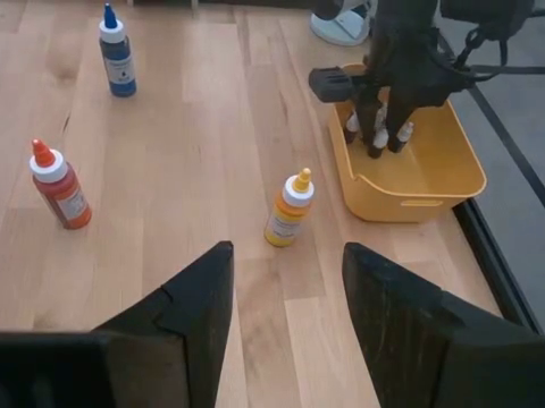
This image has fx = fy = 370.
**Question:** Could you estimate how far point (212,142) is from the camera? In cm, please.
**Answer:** 47.1cm, roughly.

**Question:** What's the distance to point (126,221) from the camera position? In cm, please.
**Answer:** About 39.1cm from the camera.

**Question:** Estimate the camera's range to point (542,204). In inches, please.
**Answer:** About 66.4in from the camera.

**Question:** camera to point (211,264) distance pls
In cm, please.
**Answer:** Its depth is about 8.9cm.

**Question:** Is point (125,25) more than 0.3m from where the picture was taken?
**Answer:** yes

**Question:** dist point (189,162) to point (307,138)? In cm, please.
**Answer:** Approximately 16.4cm.

